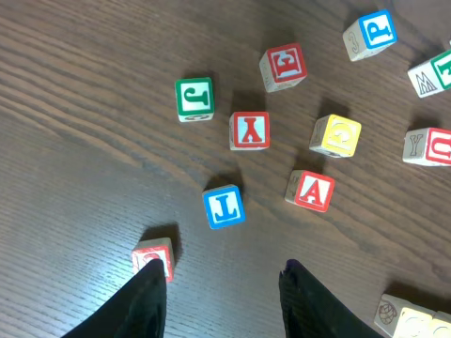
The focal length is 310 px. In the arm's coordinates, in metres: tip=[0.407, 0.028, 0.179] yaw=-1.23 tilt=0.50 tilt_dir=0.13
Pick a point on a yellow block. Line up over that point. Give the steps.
Yellow block: at (343, 128)
Going straight down, the gripper lands at: (197, 212)
Error right in the picture ≈ 0.122 m
Error up in the picture ≈ 0.075 m
Picture right, in the arm's axes = (cos(yaw), sin(yaw)) = (cos(-1.23), sin(-1.23)) = (0.334, -0.942)
Picture up, in the arm's axes = (-sin(yaw), cos(yaw)) = (0.942, 0.334)
Move = error right × picture right + error up × picture up = 0.122 × (0.334, -0.942) + 0.075 × (0.942, 0.334) = (0.111, -0.090) m
Goal = tip + move = (0.407, 0.028) + (0.111, -0.090) = (0.518, -0.062) m
Distance to move = √(0.111² + (-0.090)²) = 0.143 m
Lined up before moving (within 0.02 m)? 0.143 ≥ 0.02, so no
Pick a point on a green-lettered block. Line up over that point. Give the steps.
Green-lettered block: at (193, 88)
Going straight down, the gripper lands at: (197, 212)
Error right in the picture ≈ -0.006 m
Error up in the picture ≈ 0.104 m
Picture right, in the arm's axes = (cos(yaw), sin(yaw)) = (cos(-1.23), sin(-1.23)) = (0.334, -0.942)
Picture up, in the arm's axes = (-sin(yaw), cos(yaw)) = (0.942, 0.334)
Move = error right × picture right + error up × picture up = -0.006 × (0.334, -0.942) + 0.104 × (0.942, 0.334) = (0.096, 0.040) m
Goal = tip + move = (0.407, 0.028) + (0.096, 0.040) = (0.503, 0.068) m
Distance to move = √(0.096² + 0.040²) = 0.104 m
Lined up before moving (within 0.02 m)? 0.104 ≥ 0.02, so no
